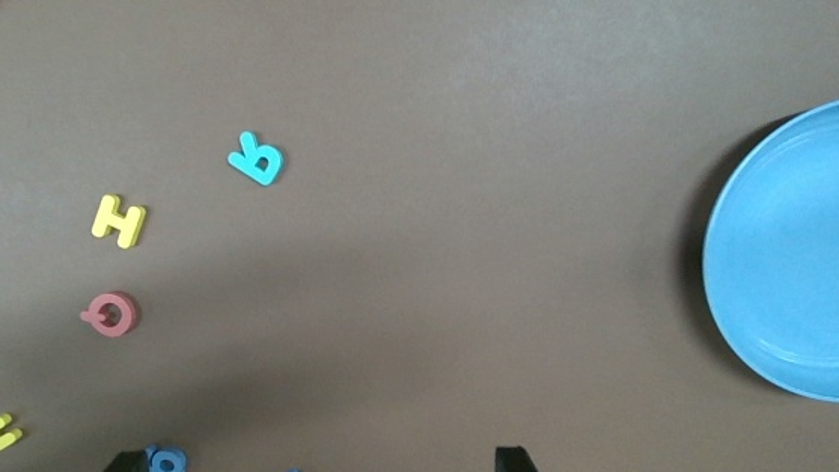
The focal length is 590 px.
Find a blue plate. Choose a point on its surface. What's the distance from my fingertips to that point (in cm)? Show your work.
Where the fingertips would meet: at (324, 456), depth ≈ 16.4 cm
Blue plate: at (773, 240), depth ≈ 38.8 cm
Ahead = object depth - fingertip depth = 38.8 - 16.4 = 22.4 cm
Right of the fingertips ≈ 28.6 cm
Down from the fingertips ≈ -6.2 cm
Total distance = √(ahead² + right² + down²) = √(22.4² + 28.6² + (-6.2)²) = 36.9 cm
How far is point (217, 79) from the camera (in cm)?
40.2
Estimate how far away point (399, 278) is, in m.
0.413
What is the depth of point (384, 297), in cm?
41.6
